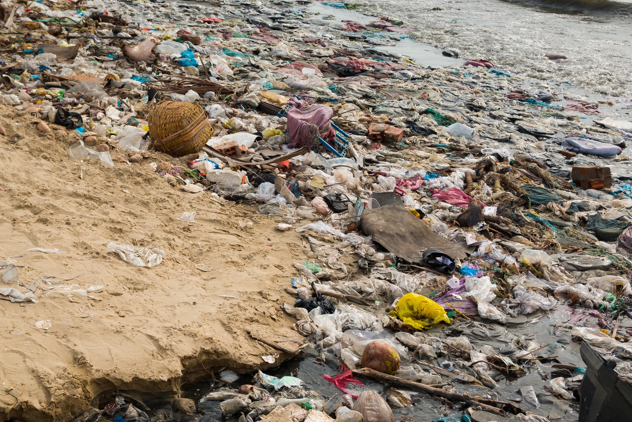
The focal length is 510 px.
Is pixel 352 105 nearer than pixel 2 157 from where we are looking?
No

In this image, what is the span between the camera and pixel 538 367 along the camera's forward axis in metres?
3.47

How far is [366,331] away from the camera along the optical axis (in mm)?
3546

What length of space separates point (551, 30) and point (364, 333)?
12510 millimetres

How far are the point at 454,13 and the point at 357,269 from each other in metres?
12.6

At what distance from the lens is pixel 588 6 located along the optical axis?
15.4m

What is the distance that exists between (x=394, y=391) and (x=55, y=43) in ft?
23.2

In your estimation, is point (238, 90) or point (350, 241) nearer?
point (350, 241)

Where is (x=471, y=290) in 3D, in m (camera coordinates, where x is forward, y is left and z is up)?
(4.11, -1.24, -0.63)

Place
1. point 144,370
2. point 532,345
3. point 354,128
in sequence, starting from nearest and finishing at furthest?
point 144,370
point 532,345
point 354,128

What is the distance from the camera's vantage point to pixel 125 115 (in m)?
5.93

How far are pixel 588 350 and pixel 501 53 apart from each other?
9.99 m

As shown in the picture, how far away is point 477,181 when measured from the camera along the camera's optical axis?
19.6ft

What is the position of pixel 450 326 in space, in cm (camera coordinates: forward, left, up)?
(377, -99, -85)

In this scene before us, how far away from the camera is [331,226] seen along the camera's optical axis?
4.77 meters

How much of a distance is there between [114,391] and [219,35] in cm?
833

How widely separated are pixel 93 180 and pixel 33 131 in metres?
0.99

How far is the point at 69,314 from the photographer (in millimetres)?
2941

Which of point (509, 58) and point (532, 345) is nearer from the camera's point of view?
point (532, 345)

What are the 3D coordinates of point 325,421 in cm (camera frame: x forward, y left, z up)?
(271, -5, -112)

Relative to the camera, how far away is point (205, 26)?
33.6 feet

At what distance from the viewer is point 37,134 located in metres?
4.88

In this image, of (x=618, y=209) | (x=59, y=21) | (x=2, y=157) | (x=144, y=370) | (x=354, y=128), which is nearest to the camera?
(x=144, y=370)
